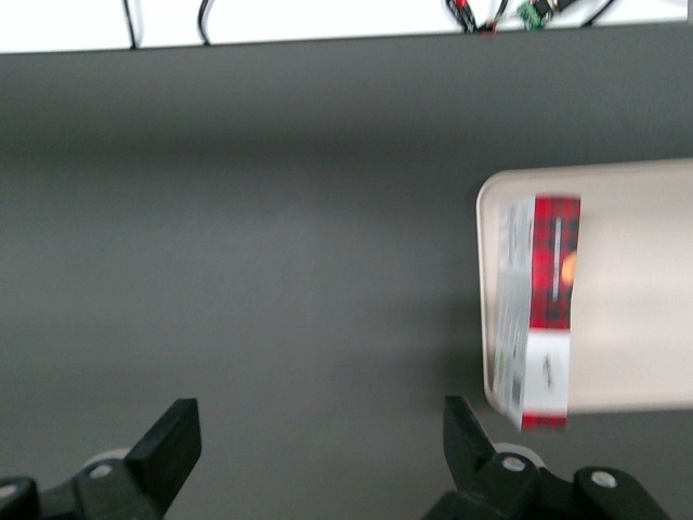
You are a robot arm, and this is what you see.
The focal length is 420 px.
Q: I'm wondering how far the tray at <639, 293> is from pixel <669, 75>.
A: 23.8 centimetres.
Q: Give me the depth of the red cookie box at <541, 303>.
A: 36.8 centimetres.
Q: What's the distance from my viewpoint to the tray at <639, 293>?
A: 45.8 centimetres.
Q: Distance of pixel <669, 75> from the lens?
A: 45.4 centimetres.
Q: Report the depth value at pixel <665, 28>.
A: 45.2 centimetres.
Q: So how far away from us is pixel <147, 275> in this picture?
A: 48.9 centimetres.
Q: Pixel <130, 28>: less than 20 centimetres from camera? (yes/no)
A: No.
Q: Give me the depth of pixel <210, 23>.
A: 47.5 centimetres.
